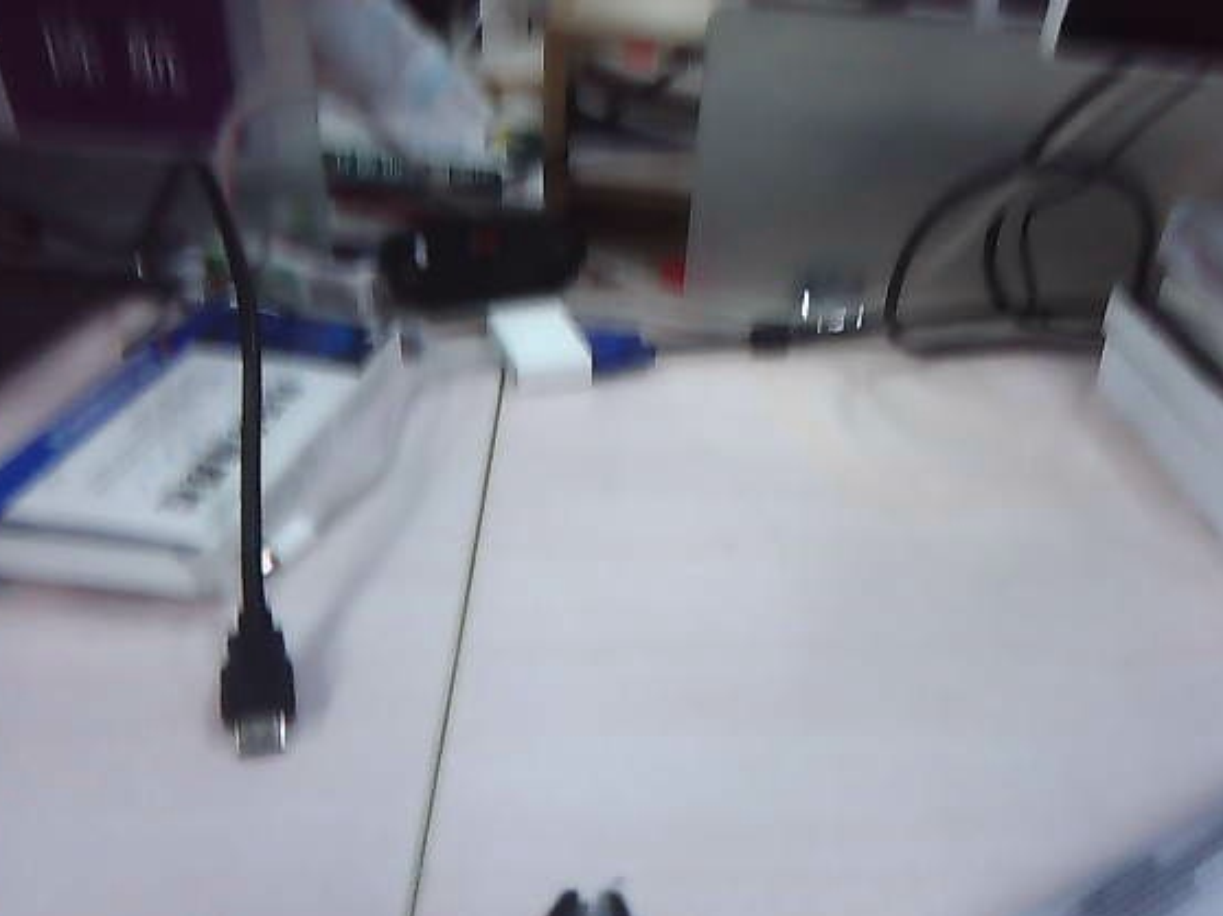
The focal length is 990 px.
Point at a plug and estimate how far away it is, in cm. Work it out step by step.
Position in the image: (257, 678)
Edges: (257, 612), (257, 754)
Apparent size = 754 - 612 = 142 px
True size ≈ 4.4 cm
Distance = focal length * true size / apparent size = 990 * 4.4 / 142 = 30.7 cm
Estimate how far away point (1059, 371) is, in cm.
55.9
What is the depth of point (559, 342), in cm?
49.7
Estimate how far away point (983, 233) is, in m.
0.551
